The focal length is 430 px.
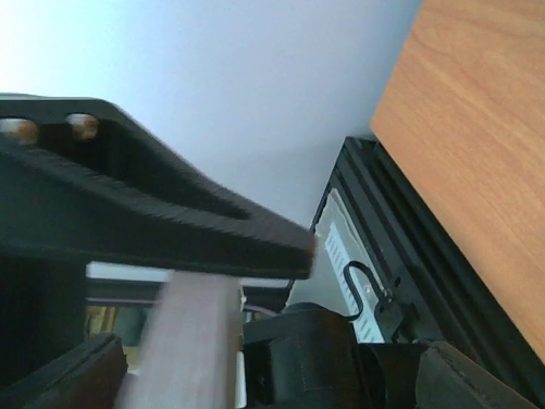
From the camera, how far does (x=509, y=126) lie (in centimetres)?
27.9

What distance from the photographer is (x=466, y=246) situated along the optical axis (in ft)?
0.993

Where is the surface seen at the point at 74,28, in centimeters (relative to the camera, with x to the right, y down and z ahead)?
(-18.5, -16.4, 39.6)

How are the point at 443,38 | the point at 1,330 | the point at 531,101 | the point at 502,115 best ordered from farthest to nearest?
the point at 443,38 → the point at 502,115 → the point at 531,101 → the point at 1,330

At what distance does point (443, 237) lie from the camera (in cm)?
34.8

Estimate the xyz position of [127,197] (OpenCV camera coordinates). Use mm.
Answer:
(-26, -1, 77)

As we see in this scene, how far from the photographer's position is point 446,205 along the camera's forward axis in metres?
0.330

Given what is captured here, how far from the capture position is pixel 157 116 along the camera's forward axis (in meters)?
0.464

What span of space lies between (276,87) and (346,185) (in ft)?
0.466

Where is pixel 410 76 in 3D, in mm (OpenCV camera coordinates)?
(129, -119, 397)

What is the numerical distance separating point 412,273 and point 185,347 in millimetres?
332

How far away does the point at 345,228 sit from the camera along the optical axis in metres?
0.500

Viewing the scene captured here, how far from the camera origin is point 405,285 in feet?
1.180

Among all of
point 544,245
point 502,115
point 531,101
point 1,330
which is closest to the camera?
point 1,330

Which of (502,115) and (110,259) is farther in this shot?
(502,115)

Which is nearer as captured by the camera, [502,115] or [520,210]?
[520,210]

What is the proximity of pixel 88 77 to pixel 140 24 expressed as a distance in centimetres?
7.7

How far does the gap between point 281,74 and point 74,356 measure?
42.1 centimetres

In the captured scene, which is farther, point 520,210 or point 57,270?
point 520,210

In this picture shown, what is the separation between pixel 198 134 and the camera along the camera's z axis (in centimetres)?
48.6

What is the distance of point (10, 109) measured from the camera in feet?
0.284

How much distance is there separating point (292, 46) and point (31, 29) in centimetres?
24.8

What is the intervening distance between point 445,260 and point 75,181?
32.3cm
